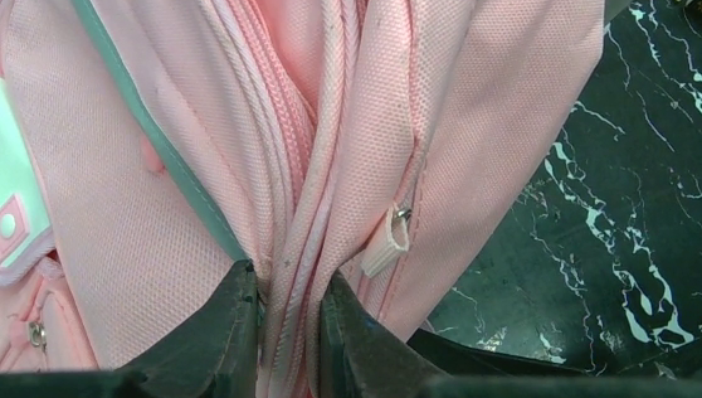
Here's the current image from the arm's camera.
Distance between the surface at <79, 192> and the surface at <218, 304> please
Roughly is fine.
The distance of the surface at <79, 192> from the surface at <218, 304> is about 10 centimeters.

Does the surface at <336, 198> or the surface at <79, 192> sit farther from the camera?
Between the surface at <336, 198> and the surface at <79, 192>, the greater distance from the camera belongs to the surface at <79, 192>.

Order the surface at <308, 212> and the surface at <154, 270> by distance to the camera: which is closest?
Between the surface at <308, 212> and the surface at <154, 270>, the lens is nearest to the surface at <308, 212>.

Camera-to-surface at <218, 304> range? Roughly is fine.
The distance from the camera to the surface at <218, 304> comes out to 11 centimeters.

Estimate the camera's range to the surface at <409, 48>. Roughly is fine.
Looking through the camera, the surface at <409, 48> is about 12 centimeters away.

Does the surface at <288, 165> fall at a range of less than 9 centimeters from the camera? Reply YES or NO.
NO

